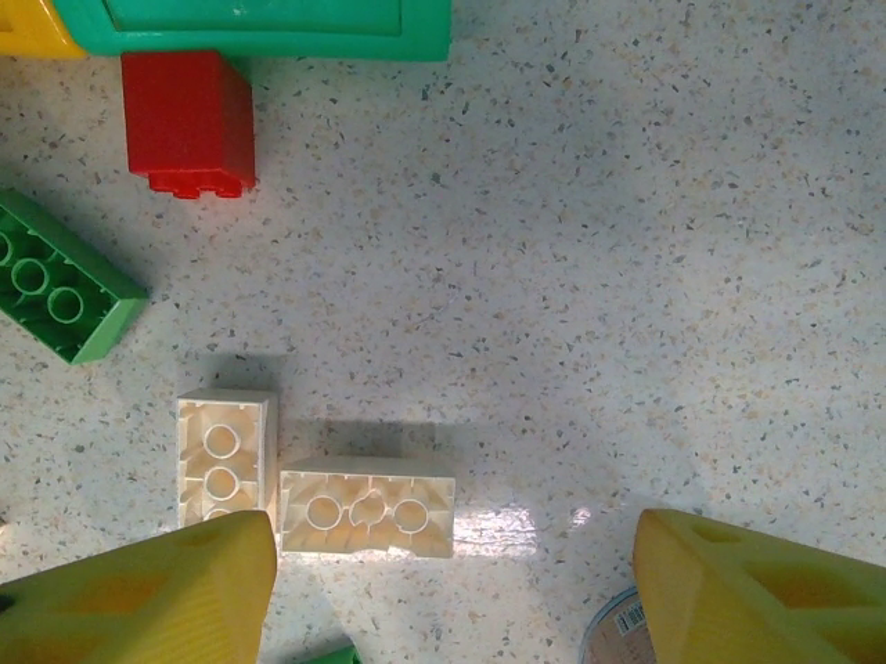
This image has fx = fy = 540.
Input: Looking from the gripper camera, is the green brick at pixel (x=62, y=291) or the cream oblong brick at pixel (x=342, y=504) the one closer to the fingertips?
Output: The cream oblong brick.
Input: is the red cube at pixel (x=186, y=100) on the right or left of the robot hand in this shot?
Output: Left.
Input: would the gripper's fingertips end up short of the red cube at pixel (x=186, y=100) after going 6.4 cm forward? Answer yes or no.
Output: Yes.
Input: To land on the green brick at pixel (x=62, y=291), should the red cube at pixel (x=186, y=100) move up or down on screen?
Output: Down.
